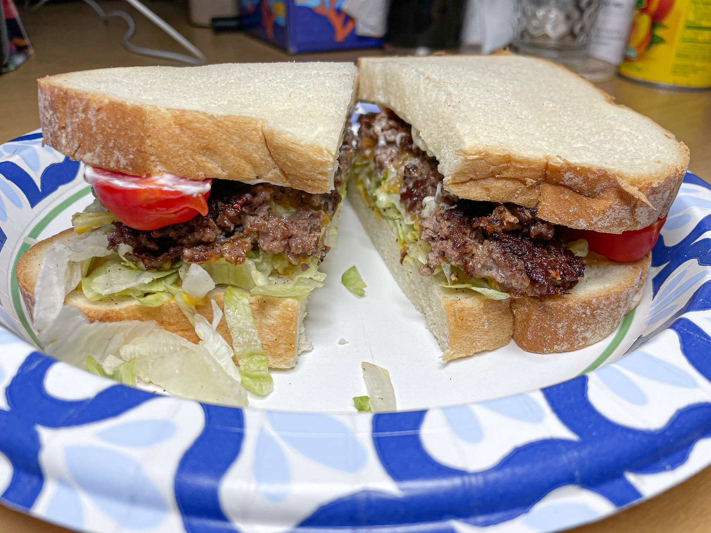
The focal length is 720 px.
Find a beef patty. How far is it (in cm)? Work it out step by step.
Position in the image: (242, 224)
Endpoints: (110, 247), (340, 198)
Span in pixels = sqrt((340 - 110)^2 + (247 - 198)^2) = 235 px
Actual span ≈ 7.3 cm
Depth = focal length * actual span / span in pixels = 720 * 7.3 / 235 = 22.4 cm
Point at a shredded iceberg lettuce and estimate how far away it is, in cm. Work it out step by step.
Position in the image: (183, 368)
Endpoints: (125, 344), (247, 401)
Span in pixels = sqrt((247 - 125)^2 + (401 - 344)^2) = 135 px
Actual span ≈ 3.9 cm
Depth = focal length * actual span / span in pixels = 720 * 3.9 / 135 = 20.8 cm
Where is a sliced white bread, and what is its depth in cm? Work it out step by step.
Position in the image: (532, 136)
Endpoints: (358, 65), (677, 190)
Span in pixels = sqrt((677 - 358)^2 + (190 - 65)^2) = 343 px
Actual span ≈ 11.2 cm
Depth = focal length * actual span / span in pixels = 720 * 11.2 / 343 = 23.5 cm
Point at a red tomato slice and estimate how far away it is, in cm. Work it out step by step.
Position in the image: (149, 197)
Endpoints: (84, 177), (206, 204)
Span in pixels = sqrt((206 - 84)^2 + (204 - 177)^2) = 125 px
Actual span ≈ 3.6 cm
Depth = focal length * actual span / span in pixels = 720 * 3.6 / 125 = 20.7 cm
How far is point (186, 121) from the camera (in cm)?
20.8
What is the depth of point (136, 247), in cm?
21.9
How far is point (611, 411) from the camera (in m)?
0.17
